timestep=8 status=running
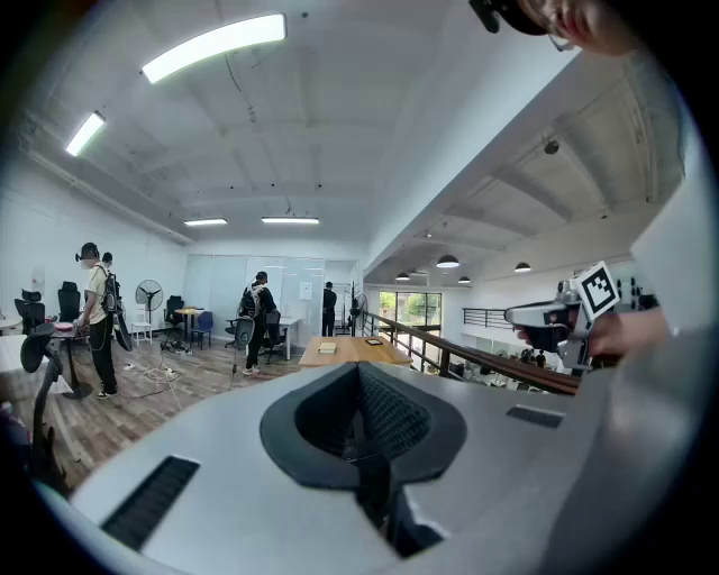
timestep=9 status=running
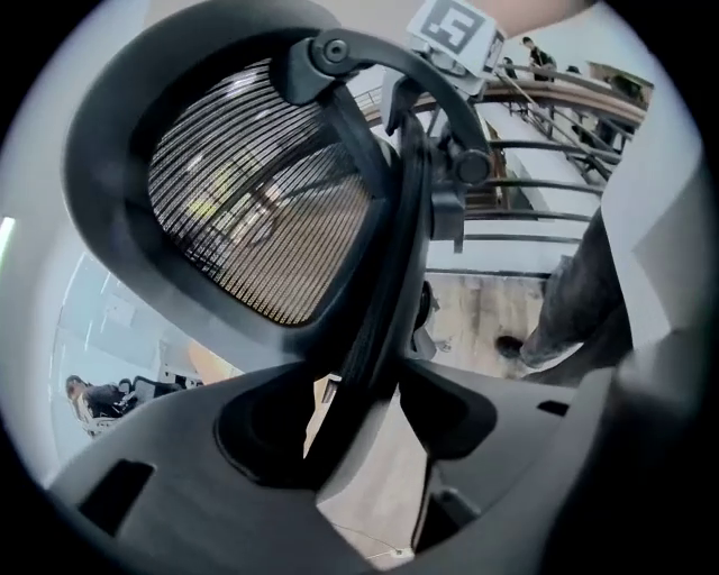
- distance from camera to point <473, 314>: 0.90 m
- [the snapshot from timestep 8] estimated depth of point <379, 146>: 2.34 m
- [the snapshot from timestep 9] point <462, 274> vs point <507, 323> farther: Point <462, 274>
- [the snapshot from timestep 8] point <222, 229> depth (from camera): 4.03 m
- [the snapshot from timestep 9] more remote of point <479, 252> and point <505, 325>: Point <479, 252>
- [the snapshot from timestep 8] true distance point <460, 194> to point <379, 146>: 1.99 m
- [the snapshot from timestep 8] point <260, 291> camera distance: 2.67 m
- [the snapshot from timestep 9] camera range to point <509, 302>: 0.81 m
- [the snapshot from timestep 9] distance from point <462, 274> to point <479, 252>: 0.19 m
